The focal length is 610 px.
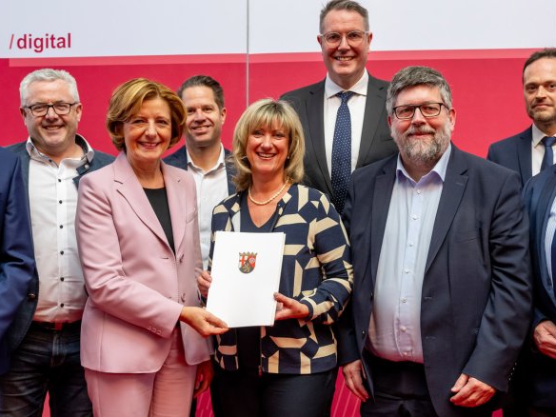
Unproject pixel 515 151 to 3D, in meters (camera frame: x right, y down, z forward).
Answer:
(1.34, -0.32, 3.47)

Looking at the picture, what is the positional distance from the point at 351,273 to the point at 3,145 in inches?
135

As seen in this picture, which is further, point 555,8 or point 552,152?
point 555,8

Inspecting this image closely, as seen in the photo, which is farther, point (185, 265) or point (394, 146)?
point (394, 146)

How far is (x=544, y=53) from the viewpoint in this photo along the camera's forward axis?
3614 millimetres

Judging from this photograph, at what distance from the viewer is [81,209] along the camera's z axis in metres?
2.50

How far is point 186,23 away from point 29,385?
2.84 meters

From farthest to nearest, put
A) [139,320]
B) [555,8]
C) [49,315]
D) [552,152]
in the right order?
[555,8]
[552,152]
[49,315]
[139,320]

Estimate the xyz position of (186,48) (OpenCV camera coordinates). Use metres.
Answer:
(-0.69, -1.21, 4.60)

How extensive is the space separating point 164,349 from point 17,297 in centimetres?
68

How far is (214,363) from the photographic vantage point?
8.73ft

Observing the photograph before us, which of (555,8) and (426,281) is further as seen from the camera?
(555,8)

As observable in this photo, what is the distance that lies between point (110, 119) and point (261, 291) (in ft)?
3.19

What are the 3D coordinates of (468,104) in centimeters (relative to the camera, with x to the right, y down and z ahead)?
(136, -74, 437)

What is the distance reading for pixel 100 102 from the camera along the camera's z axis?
471 cm

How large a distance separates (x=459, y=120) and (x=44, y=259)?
296 cm

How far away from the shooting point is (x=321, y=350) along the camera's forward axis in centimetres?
251

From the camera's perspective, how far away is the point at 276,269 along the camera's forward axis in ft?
7.86

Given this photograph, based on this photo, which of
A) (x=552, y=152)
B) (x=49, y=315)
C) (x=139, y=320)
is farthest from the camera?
(x=552, y=152)

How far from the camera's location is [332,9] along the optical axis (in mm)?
3364

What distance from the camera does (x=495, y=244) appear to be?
96.8 inches

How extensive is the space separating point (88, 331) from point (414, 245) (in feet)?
4.54

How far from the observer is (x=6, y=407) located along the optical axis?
115 inches
